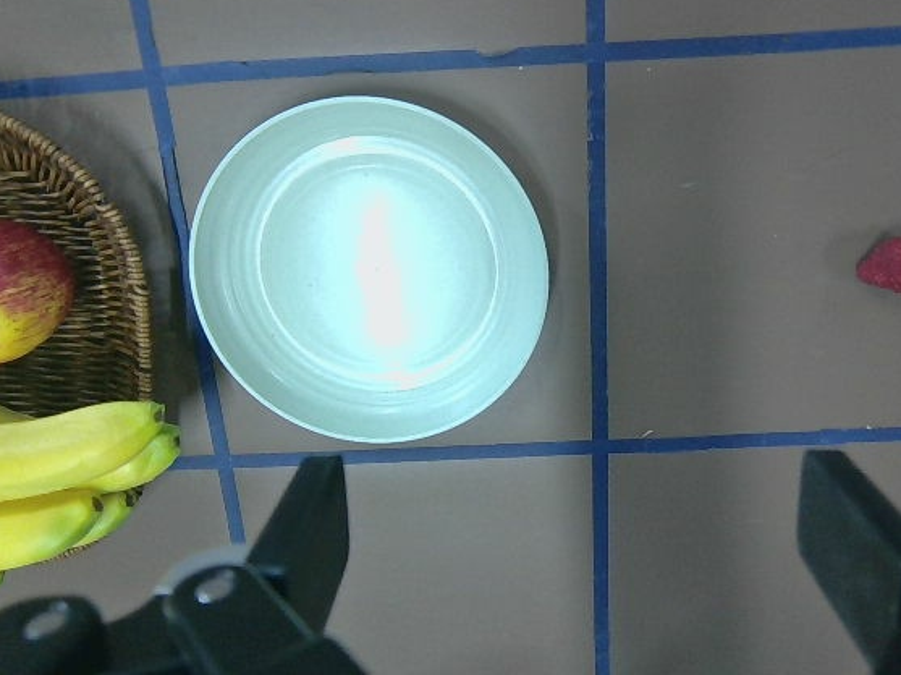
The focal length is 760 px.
1. Which is narrower when measured in real life, the mint-green plate at 369,258 or the strawberry at 898,263?
the strawberry
2. With the mint-green plate at 369,258 as the goal, is the required motion of the strawberry at 898,263 to the left or to the right in the image?
left
